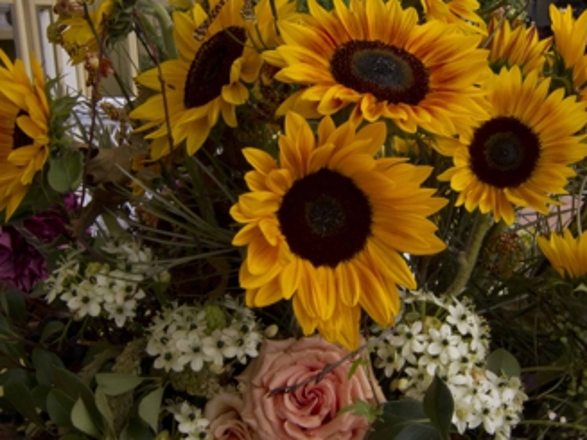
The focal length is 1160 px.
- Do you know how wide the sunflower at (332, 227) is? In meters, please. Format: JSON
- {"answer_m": 0.127}
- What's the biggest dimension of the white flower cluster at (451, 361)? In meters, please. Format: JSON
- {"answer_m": 0.095}
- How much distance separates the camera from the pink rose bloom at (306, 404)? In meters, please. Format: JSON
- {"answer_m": 0.691}
